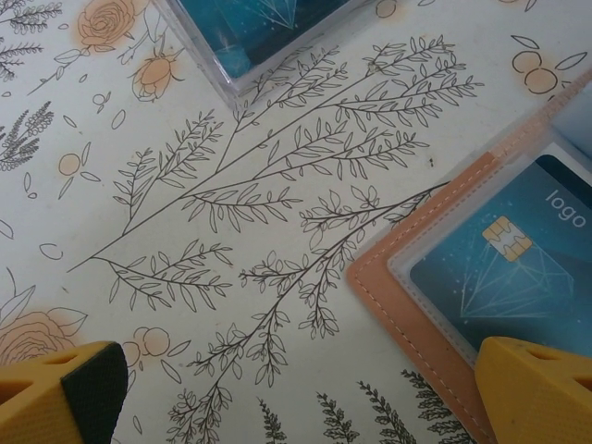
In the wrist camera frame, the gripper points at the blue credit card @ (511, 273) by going up.
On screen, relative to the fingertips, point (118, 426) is lower.
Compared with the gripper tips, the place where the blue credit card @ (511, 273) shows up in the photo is higher.
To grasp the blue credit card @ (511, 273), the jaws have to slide right.
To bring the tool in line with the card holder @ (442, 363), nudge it right.
